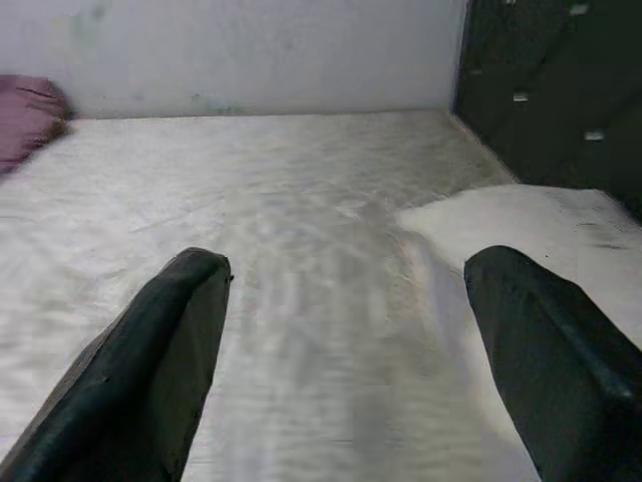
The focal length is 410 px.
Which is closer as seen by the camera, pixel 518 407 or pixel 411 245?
pixel 518 407

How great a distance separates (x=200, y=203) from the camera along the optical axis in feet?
2.877

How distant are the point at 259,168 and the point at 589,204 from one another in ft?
2.299

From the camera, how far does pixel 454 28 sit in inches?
47.82

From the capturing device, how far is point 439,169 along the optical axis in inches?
38.82

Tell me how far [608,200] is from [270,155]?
0.747 m

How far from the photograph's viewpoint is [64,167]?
3.416 ft

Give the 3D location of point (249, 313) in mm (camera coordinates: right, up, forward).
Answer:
(-105, -112, 607)

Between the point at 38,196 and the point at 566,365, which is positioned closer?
the point at 566,365

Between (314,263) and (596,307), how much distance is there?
2.080ft

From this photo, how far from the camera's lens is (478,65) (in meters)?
1.107

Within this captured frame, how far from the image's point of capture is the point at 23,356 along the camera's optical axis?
551 mm

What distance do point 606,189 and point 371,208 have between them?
403mm

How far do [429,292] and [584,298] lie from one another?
51.6 cm

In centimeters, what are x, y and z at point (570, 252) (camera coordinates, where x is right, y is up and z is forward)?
(26.8, -1.6, 44.1)

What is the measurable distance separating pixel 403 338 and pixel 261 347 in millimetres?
195

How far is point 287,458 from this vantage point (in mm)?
433

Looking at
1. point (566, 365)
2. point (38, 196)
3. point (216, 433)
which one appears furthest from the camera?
point (38, 196)

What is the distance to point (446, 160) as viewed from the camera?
3.371ft

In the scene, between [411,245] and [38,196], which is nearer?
[411,245]

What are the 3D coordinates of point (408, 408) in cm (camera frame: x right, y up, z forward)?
(10.3, -19.9, 48.1)

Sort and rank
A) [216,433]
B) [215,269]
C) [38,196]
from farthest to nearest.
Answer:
[38,196] > [216,433] > [215,269]

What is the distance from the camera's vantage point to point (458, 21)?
1.203 m
